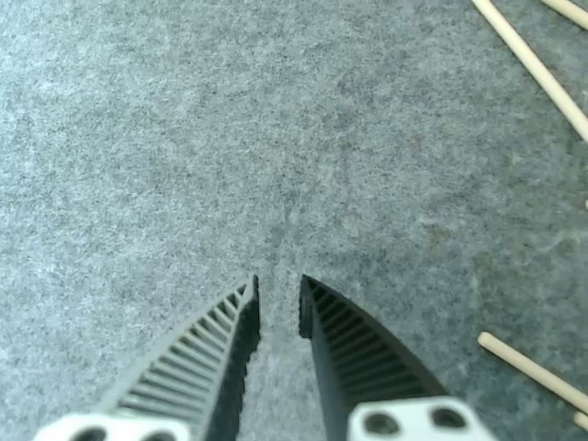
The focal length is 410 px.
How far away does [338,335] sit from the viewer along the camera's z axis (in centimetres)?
10.5

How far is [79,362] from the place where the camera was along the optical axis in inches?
7.30

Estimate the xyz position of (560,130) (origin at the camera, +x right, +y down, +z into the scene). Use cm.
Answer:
(11.8, -4.0, 18.2)

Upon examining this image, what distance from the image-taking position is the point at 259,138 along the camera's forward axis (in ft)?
0.653

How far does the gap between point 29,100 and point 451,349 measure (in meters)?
0.241

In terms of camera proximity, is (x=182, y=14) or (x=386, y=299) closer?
(x=386, y=299)

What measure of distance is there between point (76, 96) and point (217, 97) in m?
0.077

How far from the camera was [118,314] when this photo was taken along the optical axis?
18.8cm

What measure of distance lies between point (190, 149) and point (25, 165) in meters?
0.088

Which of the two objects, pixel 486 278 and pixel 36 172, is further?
pixel 36 172

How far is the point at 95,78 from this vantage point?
0.723 feet

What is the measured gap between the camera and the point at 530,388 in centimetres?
15.9

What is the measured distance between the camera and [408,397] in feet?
0.273

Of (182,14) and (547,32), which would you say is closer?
(547,32)

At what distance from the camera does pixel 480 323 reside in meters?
0.167

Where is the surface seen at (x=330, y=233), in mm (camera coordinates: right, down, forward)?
(17, 6, 184)

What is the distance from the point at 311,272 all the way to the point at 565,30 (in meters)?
0.164

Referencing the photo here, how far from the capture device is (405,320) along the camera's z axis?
171 mm

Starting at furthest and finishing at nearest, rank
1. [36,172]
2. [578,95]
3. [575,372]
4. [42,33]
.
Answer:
[42,33] > [36,172] > [578,95] > [575,372]

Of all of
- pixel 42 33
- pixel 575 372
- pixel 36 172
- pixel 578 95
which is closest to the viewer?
pixel 575 372

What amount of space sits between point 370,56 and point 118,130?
131 mm

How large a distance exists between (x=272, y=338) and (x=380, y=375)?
0.303ft

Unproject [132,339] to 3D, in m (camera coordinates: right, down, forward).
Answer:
(-0.071, 0.052, 0.185)
